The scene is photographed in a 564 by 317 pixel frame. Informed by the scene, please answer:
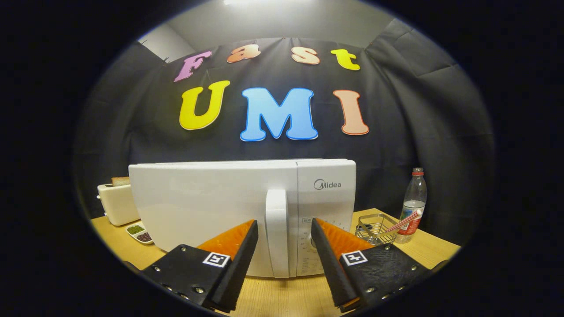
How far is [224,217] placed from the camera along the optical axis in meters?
0.146

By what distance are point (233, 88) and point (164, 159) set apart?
559mm

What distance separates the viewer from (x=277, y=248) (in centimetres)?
12.3

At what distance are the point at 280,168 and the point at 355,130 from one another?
0.606 metres

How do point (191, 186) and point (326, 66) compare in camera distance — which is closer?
point (191, 186)

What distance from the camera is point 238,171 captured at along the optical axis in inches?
5.72

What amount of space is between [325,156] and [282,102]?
0.339 metres

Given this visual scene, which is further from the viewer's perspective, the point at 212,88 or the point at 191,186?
the point at 212,88

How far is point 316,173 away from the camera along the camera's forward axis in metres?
0.147

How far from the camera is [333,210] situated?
14.9 cm

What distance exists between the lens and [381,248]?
0.207 ft

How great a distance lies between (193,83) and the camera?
0.601 m

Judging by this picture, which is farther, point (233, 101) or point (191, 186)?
point (233, 101)

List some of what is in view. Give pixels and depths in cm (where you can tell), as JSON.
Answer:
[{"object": "pale wood-grain tabletop", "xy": [282, 295]}, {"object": "cream toaster", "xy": [116, 204]}, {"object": "white door handle", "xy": [276, 233], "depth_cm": 12.2}, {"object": "glossy white box-shaped microwave", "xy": [211, 211], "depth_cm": 14.5}]

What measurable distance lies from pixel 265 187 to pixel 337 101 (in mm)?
675

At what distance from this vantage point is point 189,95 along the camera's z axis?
1.941 ft

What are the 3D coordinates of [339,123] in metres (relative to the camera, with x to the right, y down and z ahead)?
(0.246, -0.218, 0.613)

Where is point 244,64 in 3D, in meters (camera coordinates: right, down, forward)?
(-0.245, -0.677, 0.626)
